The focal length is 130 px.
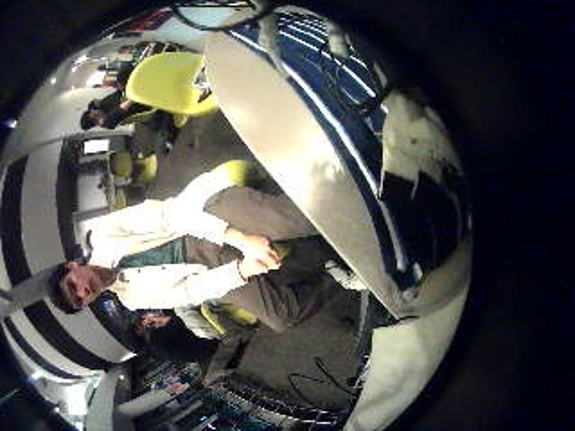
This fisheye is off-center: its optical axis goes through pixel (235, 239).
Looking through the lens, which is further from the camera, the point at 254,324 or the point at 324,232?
the point at 254,324

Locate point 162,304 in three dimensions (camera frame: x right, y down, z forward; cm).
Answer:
(-32.3, 29.6, 52.6)

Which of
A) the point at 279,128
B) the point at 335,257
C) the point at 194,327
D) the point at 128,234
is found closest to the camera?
the point at 279,128

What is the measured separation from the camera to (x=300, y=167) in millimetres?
106

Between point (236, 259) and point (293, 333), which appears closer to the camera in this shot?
point (236, 259)

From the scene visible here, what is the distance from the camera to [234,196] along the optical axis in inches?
17.46

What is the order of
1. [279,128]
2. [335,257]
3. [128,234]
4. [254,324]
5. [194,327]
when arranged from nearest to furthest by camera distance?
[279,128], [128,234], [335,257], [194,327], [254,324]

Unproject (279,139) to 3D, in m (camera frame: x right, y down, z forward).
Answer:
(0.044, -0.098, 0.109)

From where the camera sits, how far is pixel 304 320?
43.7 centimetres

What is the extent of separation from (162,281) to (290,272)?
0.853m

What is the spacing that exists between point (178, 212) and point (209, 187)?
0.156 m

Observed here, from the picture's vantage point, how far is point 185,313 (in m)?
1.001

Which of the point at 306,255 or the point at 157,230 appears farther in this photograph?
the point at 306,255

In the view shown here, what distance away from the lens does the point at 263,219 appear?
1.338ft

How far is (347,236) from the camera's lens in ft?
0.310

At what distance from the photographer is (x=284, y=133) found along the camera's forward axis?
104 mm

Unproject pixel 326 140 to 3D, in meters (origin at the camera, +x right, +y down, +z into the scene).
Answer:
(0.078, -0.084, 0.083)

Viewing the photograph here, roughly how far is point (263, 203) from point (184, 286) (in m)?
0.456

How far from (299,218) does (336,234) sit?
11.59 inches

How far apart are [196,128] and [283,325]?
182.3 centimetres

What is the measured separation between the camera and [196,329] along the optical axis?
3.098ft

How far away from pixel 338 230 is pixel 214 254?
1.532ft

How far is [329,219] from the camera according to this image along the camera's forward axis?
0.102m
